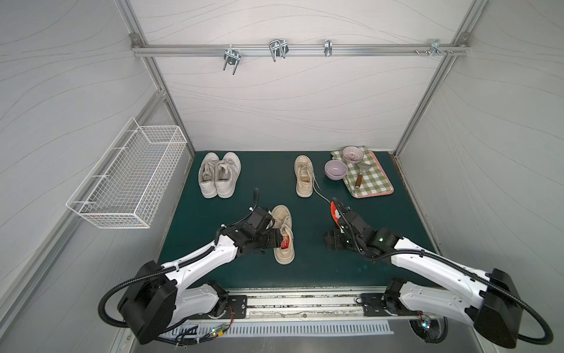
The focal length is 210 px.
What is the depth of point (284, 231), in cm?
85.0
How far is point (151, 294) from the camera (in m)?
0.458
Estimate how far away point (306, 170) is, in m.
1.049
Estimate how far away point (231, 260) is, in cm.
57.7
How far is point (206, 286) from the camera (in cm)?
64.3
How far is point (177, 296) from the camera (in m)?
0.416
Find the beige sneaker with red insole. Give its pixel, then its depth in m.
(303, 164), 1.079 m
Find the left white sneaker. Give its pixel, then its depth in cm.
(206, 176), 104.0 cm
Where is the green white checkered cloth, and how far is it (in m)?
(369, 182), 1.102 m
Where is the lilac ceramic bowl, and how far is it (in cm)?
(335, 169), 112.5 cm
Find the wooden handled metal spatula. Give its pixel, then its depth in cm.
(363, 167), 113.6 cm
